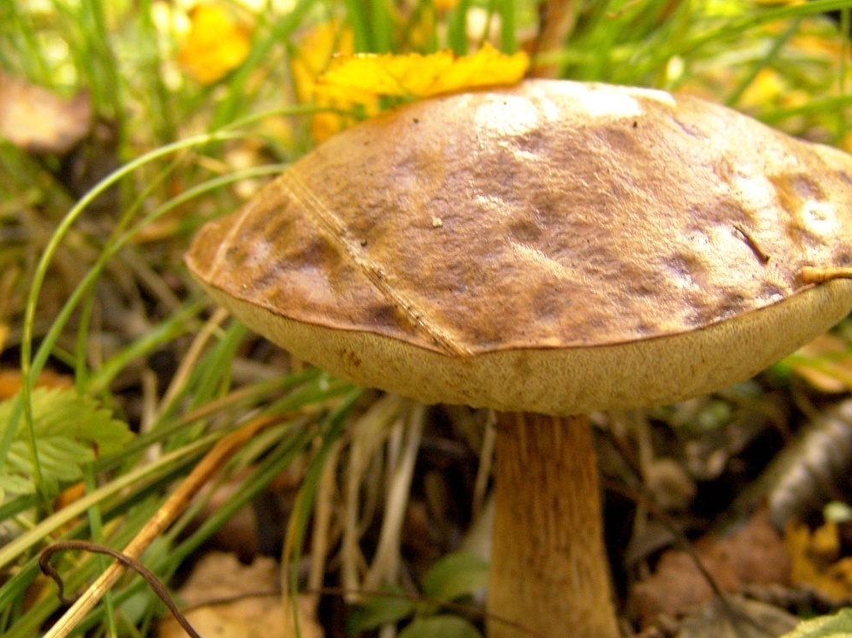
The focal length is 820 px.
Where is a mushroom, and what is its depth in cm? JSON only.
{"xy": [554, 288], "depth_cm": 9.3}
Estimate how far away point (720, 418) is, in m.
0.201
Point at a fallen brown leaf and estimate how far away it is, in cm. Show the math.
Pixel: (719, 563)
Edge pixels: (627, 607), (781, 541)
Size in pixels = sqrt((781 - 627)**2 + (607 - 541)**2) = 168 px
Actual size ~ 3.2 cm
Depth = focal length * actual size / size in pixels = 820 * 3.2 / 168 = 15.6 cm
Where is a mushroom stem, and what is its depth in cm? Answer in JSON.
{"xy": [546, 548], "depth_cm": 13.7}
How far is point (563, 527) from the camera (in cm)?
13.8
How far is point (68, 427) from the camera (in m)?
0.123
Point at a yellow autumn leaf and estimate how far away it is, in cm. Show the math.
Pixel: (423, 72)
Edge pixels: (319, 80), (527, 68)
Size in pixels = sqrt((527 - 319)**2 + (80 - 68)**2) = 208 px
Actual size ~ 3.0 cm
Depth = focal length * actual size / size in pixels = 820 * 3.0 / 208 = 11.8 cm
